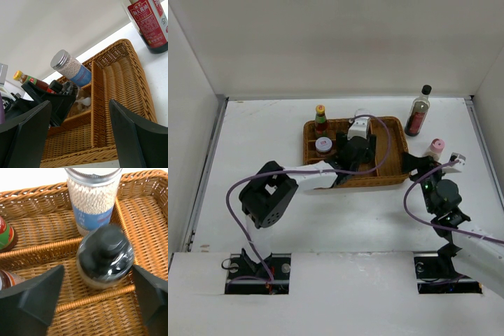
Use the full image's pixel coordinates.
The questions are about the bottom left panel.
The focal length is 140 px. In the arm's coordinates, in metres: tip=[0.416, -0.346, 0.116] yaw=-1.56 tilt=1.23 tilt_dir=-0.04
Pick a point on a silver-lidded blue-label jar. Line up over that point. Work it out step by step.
Silver-lidded blue-label jar: pixel (94, 197)
Where the gripper would land: (97, 268)
Offset right in the image ~ -0.006 m
Offset up in the image ~ 0.068 m
Image right, in the arm's axes = (cos(yaw), sin(yaw)) = (cos(-1.56), sin(-1.56)) = (0.011, -1.000)
Image up, in the arm's axes = (-sin(yaw), cos(yaw)) = (1.000, 0.011)
Move = offset right * image right + offset up * image up = -0.006 * (0.011, -1.000) + 0.068 * (1.000, 0.011) = (0.068, 0.007) m
Goal = tip + move = (0.416, -0.346) + (0.068, 0.007) = (0.484, -0.339) m
Length of the move = sqrt(0.068**2 + 0.007**2) = 0.068 m
Lined up before the move (within 0.02 m)? 0.068 >= 0.02, so no
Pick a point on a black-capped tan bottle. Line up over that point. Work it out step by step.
Black-capped tan bottle: pixel (104, 256)
Where the gripper would land: (97, 268)
Offset right in the image ~ 0.003 m
Offset up in the image ~ 0.002 m
Image right, in the arm's axes = (cos(yaw), sin(yaw)) = (cos(-1.56), sin(-1.56)) = (0.011, -1.000)
Image up, in the arm's axes = (-sin(yaw), cos(yaw)) = (1.000, 0.011)
Move = offset right * image right + offset up * image up = 0.003 * (0.011, -1.000) + 0.002 * (1.000, 0.011) = (0.002, -0.003) m
Goal = tip + move = (0.416, -0.346) + (0.002, -0.003) = (0.418, -0.349) m
Length of the move = sqrt(0.002**2 + (-0.003)**2) = 0.004 m
Lined up before the move (within 0.02 m)? 0.004 < 0.02, so yes
